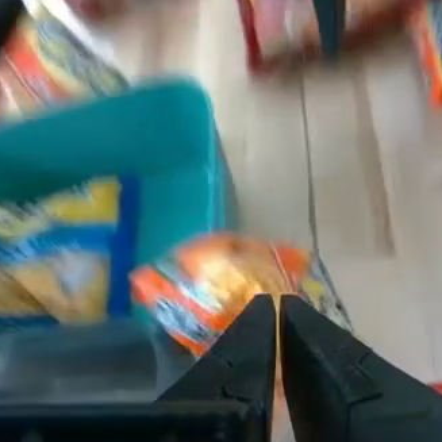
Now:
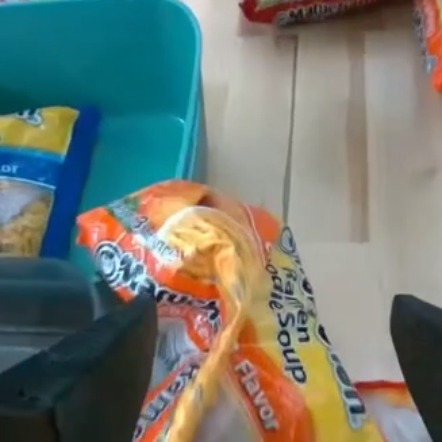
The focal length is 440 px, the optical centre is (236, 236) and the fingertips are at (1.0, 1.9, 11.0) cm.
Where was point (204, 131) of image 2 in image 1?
[229, 177]
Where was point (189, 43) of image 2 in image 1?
[204, 113]
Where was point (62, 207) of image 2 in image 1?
[119, 267]
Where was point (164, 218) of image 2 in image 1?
[200, 271]
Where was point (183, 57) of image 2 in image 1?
[199, 124]
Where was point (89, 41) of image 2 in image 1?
[124, 126]
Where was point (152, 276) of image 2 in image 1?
[198, 320]
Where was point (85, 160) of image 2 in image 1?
[132, 222]
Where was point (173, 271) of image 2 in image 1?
[215, 314]
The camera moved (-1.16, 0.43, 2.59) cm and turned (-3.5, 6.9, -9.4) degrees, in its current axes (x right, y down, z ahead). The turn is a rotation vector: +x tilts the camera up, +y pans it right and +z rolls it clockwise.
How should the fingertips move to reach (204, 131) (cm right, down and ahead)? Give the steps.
Match in image 1: (229, 177)
Lens distortion: small
Without the rotation = (229, 177) rotated by (3.5, -6.9, 9.4) degrees = (188, 144)
Parallax in x = 188 - 204 = -16 px
Pixels from centre = 188 - 236 = -48 px
Depth = (focal length * move right - pixels from centre * move ahead) / parallax = (440 * (-1.16) - (-48) * 2.59) / (-16) = (-510.4 - (-124.32)) / (-16) = -386.08 / (-16) = 24.1 cm
Right of the camera = (x - centre x) * depth / focal length = (204 - 236) * 24.1 / 440 = -1.8 cm
Down from the camera = (y - centre y) * depth / focal length = (131 - 236) * 24.1 / 440 = -5.8 cm
From the fingertips = (right, down, depth) - fingertips = (-1.8, -5.8, 24.1) - (1.0, 1.9, 11.0) = (-2.8, -7.7, 13.1) cm
Between the fingers? no
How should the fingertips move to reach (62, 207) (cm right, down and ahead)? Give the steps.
Match in image 1: (119, 267)
Lens distortion: small
Without the rotation = (119, 267) rotated by (3.5, -6.9, 9.4) degrees = (59, 216)
Parallax in y = 216 - 207 = 9 px, too small to triangulate
Depth by eye ≈ 23.9 cm
Right of the camera = (x - centre x) * depth / focal length = (62 - 236) * 23.9 / 440 = -9.5 cm
Down from the camera = (y - centre y) * depth / focal length = (207 - 236) * 23.9 / 440 = -1.6 cm
From the fingertips = (right, down, depth) - fingertips = (-9.5, -1.6, 23.9) - (1.0, 1.9, 11.0) = (-10.5, -3.5, 12.9) cm
Between the fingers? no
